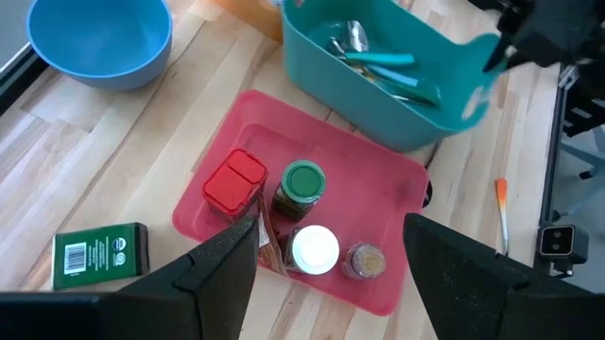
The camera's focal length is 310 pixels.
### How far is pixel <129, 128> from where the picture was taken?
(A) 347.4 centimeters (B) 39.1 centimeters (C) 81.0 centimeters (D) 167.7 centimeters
B

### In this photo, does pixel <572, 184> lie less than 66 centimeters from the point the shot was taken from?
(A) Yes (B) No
B

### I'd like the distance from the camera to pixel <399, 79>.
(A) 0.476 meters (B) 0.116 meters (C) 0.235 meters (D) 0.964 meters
A

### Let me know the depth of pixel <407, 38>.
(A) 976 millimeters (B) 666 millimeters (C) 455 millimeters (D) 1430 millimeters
C

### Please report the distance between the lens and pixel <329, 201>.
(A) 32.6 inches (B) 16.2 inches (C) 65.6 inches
B

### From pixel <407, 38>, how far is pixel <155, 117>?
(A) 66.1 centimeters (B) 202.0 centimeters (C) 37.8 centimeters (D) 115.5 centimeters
C

